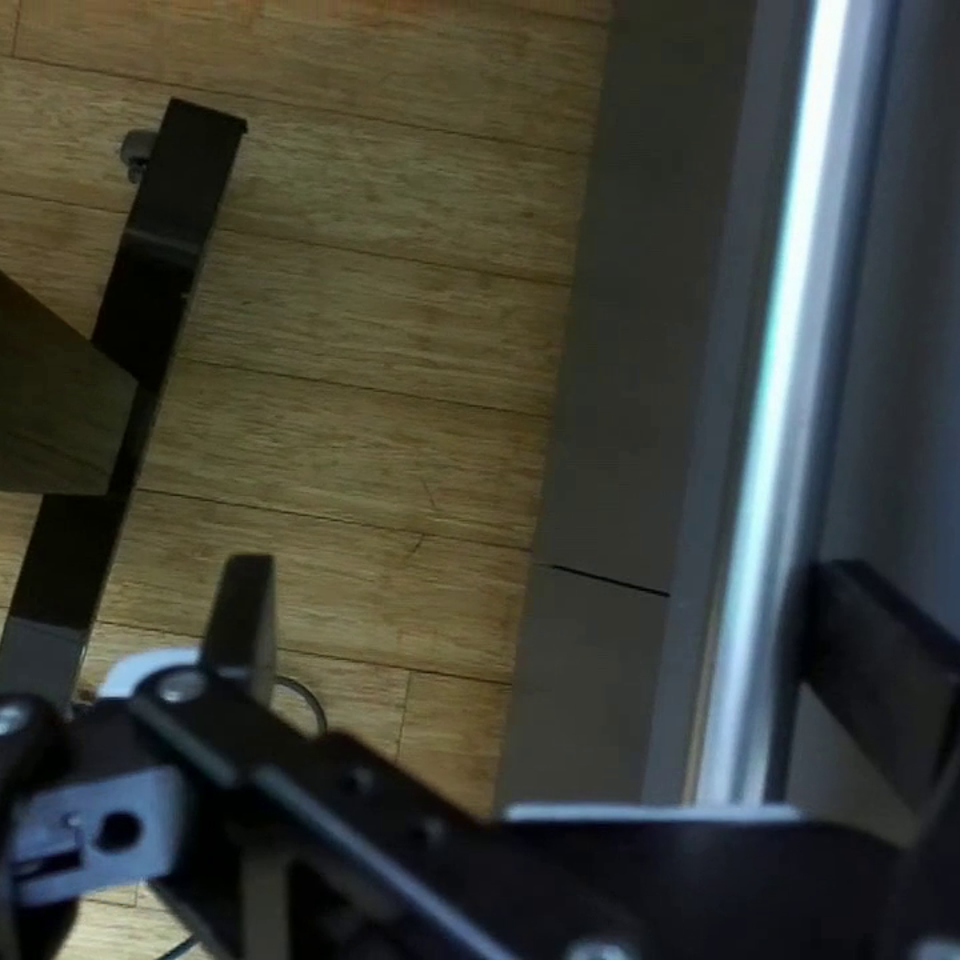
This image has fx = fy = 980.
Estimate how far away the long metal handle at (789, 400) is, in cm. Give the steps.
Actual size ≈ 1.3 cm
Edge pixels: (746, 394), (834, 407)
Size in pixels = sqrt((834 - 746)^2 + (407 - 394)^2) = 89 px
Distance = focal length * actual size / size in pixels = 980 * 1.3 / 89 = 14.3 cm
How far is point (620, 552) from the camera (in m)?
0.632
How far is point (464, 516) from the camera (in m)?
0.989
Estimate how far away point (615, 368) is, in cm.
72.0
